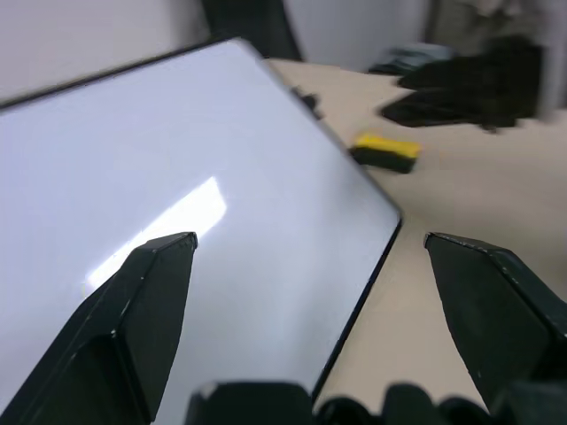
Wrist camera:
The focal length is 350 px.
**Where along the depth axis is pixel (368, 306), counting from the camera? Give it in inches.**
Around 9.4 in

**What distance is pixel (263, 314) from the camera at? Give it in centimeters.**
Around 18.8 cm

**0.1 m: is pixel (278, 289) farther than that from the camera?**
Yep

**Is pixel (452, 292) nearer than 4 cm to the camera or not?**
Nope

